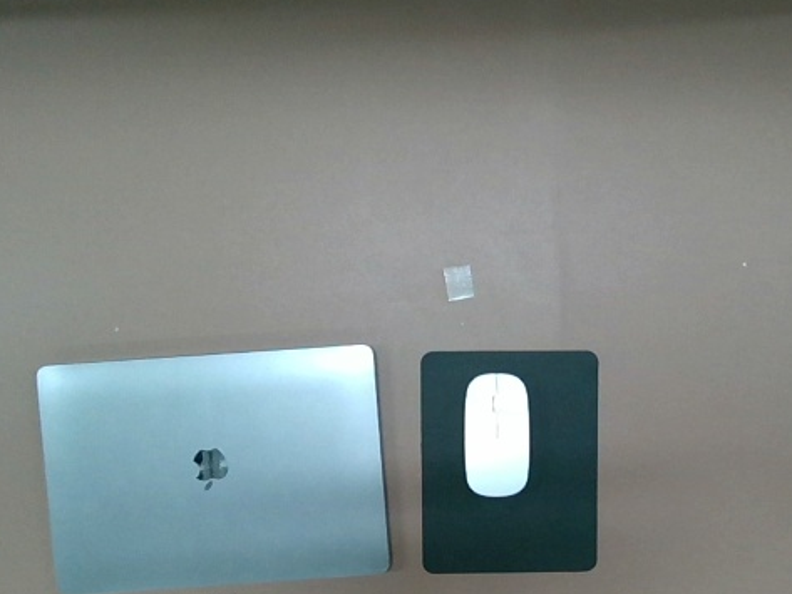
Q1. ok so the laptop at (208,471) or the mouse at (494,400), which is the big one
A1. The laptop is the bigger object.

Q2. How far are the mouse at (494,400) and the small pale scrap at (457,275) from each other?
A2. Straight line: 4.7 inches.

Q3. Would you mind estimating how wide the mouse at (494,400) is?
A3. 2.4 inches, roughly.

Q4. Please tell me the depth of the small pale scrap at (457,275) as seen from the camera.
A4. About 23.5 inches.

